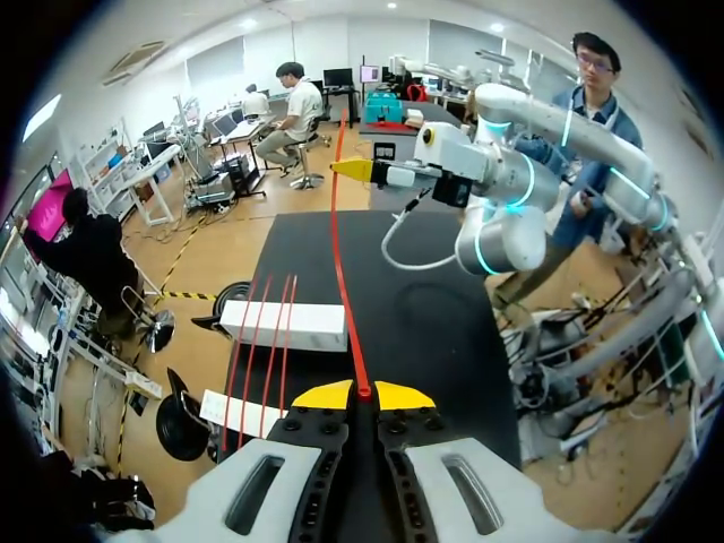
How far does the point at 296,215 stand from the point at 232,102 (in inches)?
208.46

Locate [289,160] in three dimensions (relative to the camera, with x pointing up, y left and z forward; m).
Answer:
(1.216, 0.795, 2.132)

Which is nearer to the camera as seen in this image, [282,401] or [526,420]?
[282,401]

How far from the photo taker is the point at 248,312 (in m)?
0.469

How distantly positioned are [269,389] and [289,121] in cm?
209.2

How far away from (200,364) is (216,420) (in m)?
1.265

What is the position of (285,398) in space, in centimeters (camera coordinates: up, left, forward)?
(-26.2, 17.9, 45.9)

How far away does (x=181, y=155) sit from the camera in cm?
195.5

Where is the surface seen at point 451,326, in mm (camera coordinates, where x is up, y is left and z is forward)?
(-119, -215, 575)

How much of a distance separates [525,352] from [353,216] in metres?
1.100

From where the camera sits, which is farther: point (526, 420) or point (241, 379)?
point (526, 420)

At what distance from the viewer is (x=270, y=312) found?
1.546ft

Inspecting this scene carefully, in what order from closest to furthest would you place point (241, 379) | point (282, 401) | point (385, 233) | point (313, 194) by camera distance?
point (282, 401) < point (241, 379) < point (385, 233) < point (313, 194)

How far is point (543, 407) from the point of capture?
87.1 cm

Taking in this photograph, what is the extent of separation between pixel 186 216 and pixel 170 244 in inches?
19.50

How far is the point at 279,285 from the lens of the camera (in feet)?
2.133

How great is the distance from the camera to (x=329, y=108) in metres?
3.210

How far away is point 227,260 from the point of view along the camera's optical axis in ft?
5.889

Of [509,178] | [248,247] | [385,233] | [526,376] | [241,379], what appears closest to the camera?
[509,178]

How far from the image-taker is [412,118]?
5.081ft

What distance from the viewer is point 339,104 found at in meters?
3.654

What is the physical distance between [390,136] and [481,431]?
173.3 cm

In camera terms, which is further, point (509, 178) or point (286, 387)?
point (286, 387)
